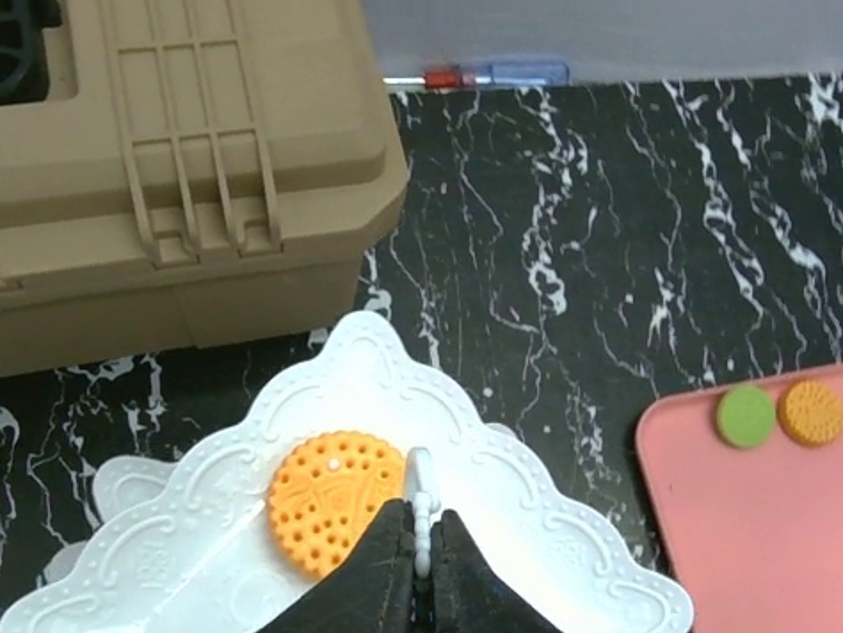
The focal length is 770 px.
Toward the orange biscuit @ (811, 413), the tray @ (811, 537) must move in the image in this vertical direction: up.
Horizontal centring requires the orange biscuit to move toward the left.
Answer: to be horizontally centred in the photo, the tray @ (811, 537) moves left.
